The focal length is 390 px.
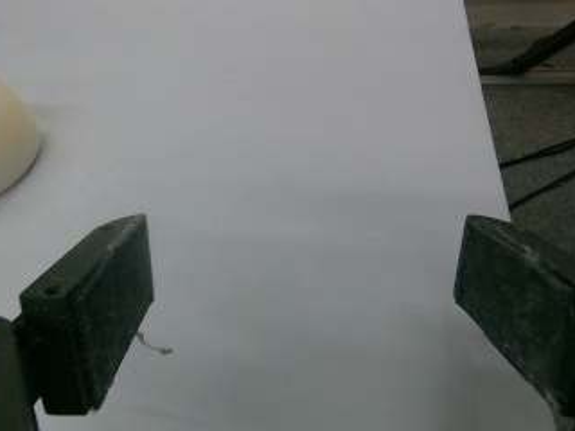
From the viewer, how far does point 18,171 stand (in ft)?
0.58

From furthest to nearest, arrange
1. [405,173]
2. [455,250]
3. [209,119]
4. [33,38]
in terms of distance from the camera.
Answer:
1. [33,38]
2. [209,119]
3. [405,173]
4. [455,250]

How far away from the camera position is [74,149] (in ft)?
0.62

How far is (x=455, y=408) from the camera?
0.344 ft

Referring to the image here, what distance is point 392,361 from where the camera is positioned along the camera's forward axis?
0.372ft

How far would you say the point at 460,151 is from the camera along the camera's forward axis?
15.8 cm

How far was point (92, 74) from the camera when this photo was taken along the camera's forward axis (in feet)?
0.77

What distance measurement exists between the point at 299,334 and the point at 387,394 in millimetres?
30

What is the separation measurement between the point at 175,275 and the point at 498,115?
1.29m

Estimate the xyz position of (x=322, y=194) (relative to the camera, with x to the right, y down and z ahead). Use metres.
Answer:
(0.013, -0.008, 0.153)

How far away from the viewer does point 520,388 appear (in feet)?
0.35

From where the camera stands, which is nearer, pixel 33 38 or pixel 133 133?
pixel 133 133

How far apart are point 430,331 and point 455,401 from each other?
0.77 inches

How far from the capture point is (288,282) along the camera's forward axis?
13.2 cm

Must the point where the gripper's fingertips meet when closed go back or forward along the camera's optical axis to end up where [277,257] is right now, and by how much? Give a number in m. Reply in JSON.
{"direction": "forward", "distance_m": 0.026}

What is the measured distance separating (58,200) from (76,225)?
2.0 centimetres

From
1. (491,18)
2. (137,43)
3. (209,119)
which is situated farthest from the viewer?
(491,18)

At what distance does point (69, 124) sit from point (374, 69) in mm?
163

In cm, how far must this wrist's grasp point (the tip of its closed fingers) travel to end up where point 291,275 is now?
2.5

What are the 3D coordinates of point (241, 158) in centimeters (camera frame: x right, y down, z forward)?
(-2.0, -2.5, 17.1)

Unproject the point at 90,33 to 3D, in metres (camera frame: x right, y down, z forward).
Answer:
(-0.140, -0.130, 0.270)

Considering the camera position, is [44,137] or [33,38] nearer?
[44,137]

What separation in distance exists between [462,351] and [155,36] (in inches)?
9.83

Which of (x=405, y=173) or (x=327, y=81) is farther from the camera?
(x=327, y=81)

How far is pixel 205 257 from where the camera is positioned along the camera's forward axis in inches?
5.58

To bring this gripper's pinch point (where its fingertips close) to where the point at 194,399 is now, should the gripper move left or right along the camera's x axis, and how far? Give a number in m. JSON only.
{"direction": "left", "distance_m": 0.031}

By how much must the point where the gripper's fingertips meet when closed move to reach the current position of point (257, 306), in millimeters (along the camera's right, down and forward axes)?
(-14, 23, 15)
